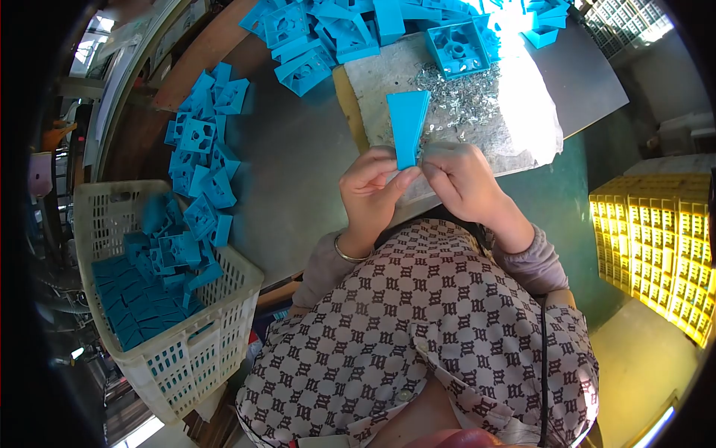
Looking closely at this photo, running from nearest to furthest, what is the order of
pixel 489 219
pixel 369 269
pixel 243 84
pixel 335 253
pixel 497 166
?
pixel 489 219
pixel 369 269
pixel 335 253
pixel 497 166
pixel 243 84

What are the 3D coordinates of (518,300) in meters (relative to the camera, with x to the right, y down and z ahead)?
(0.153, 0.090, 0.203)

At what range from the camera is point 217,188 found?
1.452 feet

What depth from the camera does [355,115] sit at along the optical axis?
37.1 cm

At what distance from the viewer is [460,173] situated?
21.9 centimetres

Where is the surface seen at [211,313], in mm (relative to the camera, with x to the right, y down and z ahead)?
(-292, 169, 300)

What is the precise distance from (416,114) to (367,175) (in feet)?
0.288

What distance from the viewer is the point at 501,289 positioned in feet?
0.699

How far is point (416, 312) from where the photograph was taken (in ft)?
0.748

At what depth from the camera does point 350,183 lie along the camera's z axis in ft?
0.859

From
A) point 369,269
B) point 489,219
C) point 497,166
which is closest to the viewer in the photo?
point 489,219

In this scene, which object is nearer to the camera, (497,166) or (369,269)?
(369,269)

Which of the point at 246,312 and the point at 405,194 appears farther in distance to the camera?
the point at 246,312

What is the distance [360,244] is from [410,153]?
0.435 feet

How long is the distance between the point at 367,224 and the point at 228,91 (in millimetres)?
526

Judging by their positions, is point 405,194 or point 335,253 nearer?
point 335,253

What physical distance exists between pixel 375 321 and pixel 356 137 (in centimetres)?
29.0

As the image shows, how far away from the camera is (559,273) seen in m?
0.254

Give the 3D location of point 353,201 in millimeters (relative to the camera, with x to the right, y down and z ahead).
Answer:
(-28, -19, 268)

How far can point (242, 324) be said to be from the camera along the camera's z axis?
447 mm

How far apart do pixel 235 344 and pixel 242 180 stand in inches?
16.55

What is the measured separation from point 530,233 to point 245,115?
62.9cm

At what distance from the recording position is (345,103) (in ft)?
1.226
